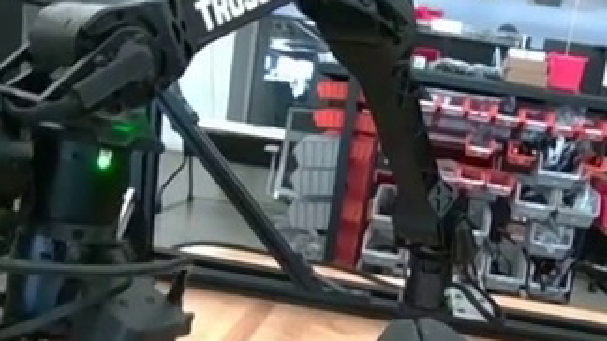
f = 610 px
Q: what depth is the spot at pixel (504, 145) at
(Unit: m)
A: 2.15m
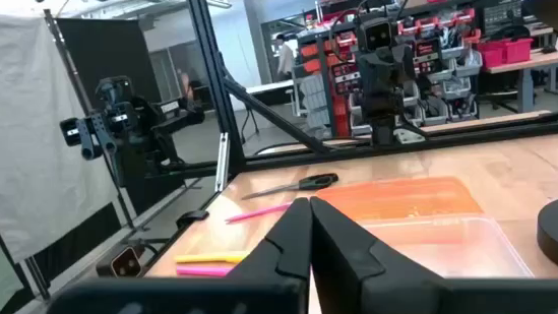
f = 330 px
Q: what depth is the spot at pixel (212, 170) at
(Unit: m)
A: 0.84m
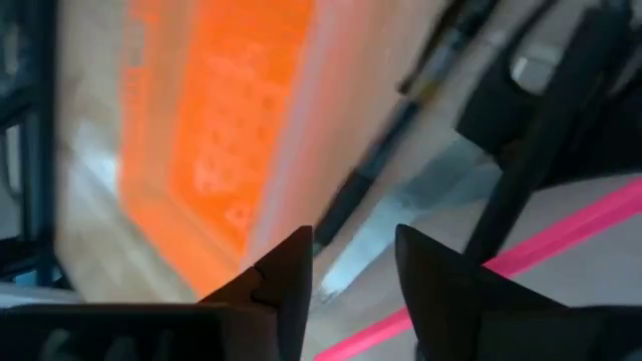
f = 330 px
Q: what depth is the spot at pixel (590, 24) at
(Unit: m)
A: 0.07m
